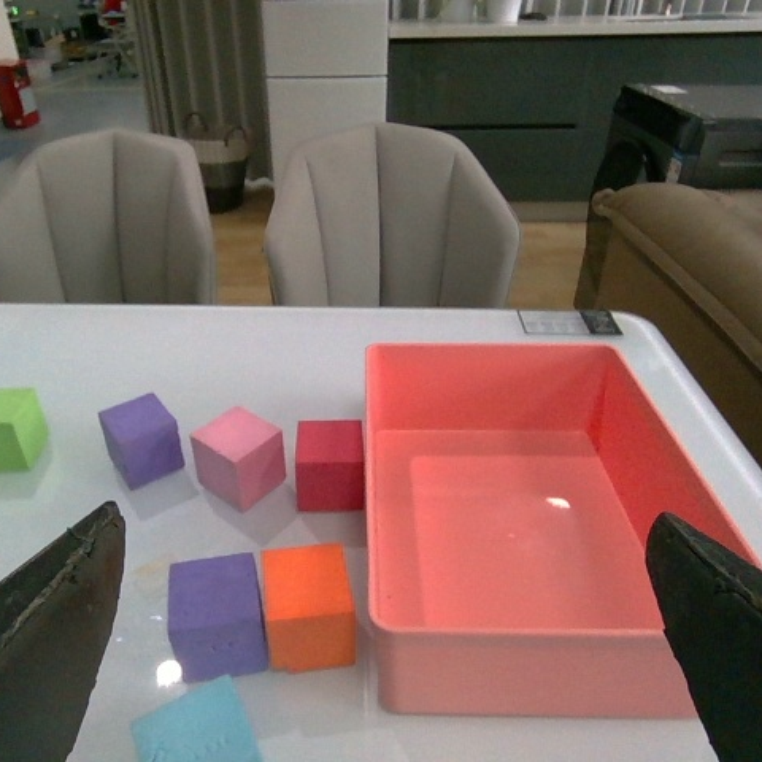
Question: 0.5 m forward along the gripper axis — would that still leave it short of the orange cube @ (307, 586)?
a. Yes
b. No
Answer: b. No

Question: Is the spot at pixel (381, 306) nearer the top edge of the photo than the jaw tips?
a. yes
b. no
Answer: a. yes

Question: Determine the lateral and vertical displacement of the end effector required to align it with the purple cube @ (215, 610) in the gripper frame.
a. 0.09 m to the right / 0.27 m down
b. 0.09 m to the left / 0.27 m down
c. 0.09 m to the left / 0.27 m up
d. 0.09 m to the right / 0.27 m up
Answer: b. 0.09 m to the left / 0.27 m down

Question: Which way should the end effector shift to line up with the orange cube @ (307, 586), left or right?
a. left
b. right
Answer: a. left

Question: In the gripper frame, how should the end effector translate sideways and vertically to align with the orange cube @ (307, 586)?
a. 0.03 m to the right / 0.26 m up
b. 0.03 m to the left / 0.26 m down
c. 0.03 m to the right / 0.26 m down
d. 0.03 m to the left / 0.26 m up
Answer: b. 0.03 m to the left / 0.26 m down

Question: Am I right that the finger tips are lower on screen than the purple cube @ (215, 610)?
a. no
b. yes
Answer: a. no

